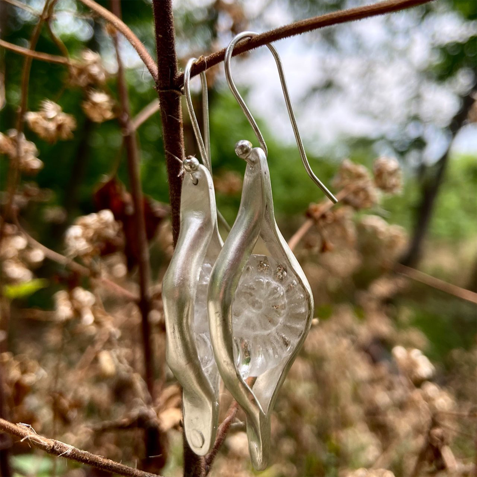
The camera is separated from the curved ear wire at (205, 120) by 9.7 cm.
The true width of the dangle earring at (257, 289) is 1.4 cm.
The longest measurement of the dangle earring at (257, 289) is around 5.8 cm.
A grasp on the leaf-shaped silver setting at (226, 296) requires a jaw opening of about 1.4 cm.
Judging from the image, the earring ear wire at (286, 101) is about 2.7 cm long.
